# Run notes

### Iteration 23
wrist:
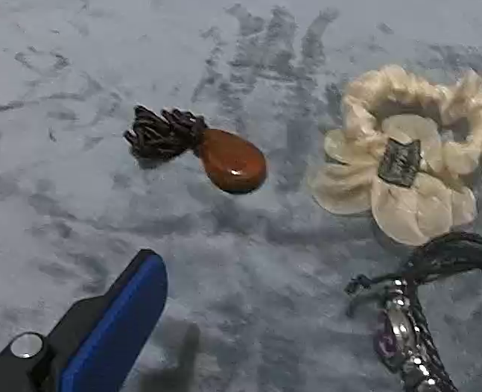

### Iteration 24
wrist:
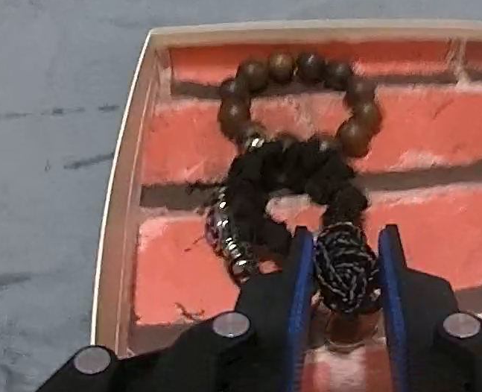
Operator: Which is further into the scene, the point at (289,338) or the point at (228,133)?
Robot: the point at (228,133)
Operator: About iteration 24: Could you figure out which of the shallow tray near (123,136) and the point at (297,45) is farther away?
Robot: the point at (297,45)
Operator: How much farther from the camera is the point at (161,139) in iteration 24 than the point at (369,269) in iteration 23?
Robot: 9.7cm
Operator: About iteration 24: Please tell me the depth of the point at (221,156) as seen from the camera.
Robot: 25.4cm
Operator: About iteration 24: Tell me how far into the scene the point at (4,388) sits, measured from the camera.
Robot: 18.1cm
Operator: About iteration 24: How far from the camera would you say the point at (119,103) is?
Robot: 28.4cm
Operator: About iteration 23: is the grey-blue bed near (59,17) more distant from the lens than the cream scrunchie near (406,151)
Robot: yes
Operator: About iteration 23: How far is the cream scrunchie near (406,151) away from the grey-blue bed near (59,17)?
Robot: 25.2cm
